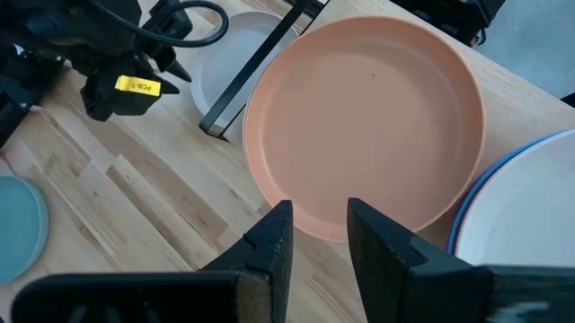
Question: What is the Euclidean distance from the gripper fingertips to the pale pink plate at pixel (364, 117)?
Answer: Measured from the fingertips, the pale pink plate is 6.6 inches away.

